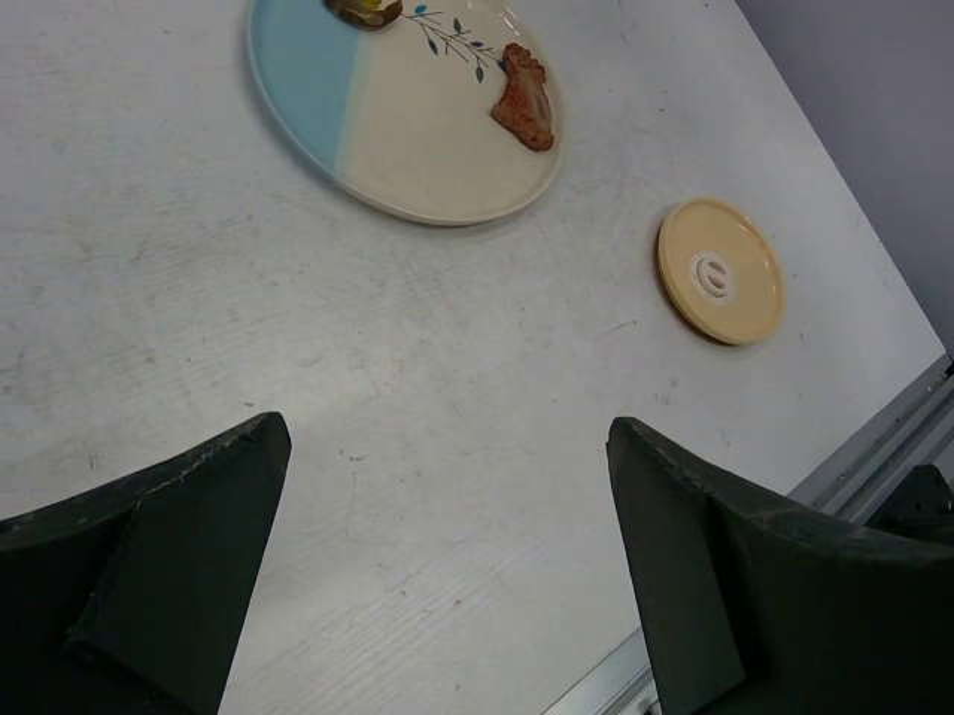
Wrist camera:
Find x, y, z, in cm, such that the tan lid is at the fingertip point plus (x, y, z) along the camera axes x right, y down, z forward.
(19.3, -7.8, 27.4)
